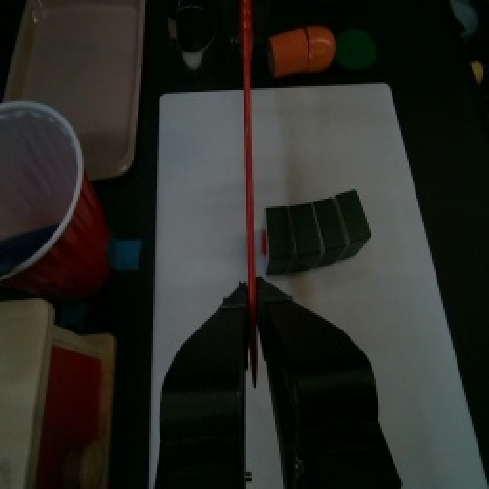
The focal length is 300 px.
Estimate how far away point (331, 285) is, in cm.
26.7
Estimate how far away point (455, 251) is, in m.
0.277
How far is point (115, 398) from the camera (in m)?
0.247
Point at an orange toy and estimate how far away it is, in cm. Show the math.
Pixel: (300, 48)
Edge pixels: (270, 56), (334, 45)
Span in pixels = √((334 - 270)² + (56 - 45)²) = 65 px
Actual span ≈ 7.3 cm
Distance = focal length · actual span / span in pixels = 300 · 7.3 / 65 = 33.7 cm
